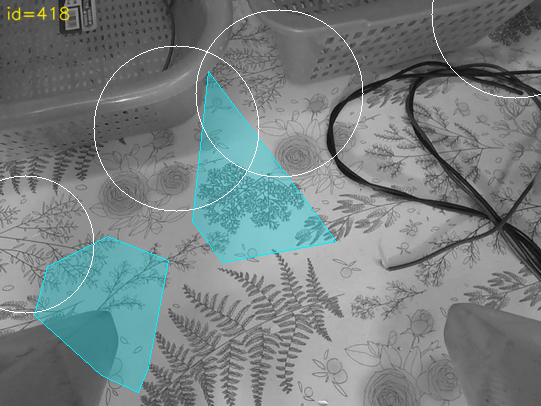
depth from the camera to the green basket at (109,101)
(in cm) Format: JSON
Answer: {"answer_cm": 18.5}
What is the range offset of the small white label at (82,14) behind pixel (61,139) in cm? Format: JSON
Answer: {"answer_cm": 7.0}
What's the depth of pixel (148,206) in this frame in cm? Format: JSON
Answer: {"answer_cm": 26.6}
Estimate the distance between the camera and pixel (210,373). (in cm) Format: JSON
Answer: {"answer_cm": 22.9}
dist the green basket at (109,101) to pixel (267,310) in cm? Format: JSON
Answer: {"answer_cm": 17.3}
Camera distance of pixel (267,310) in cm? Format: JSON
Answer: {"answer_cm": 24.3}
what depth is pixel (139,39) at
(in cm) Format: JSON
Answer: {"answer_cm": 31.2}
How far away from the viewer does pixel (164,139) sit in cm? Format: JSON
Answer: {"answer_cm": 28.5}
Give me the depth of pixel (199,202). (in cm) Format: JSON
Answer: {"answer_cm": 26.8}
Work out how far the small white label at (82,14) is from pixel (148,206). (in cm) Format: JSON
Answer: {"answer_cm": 21.2}
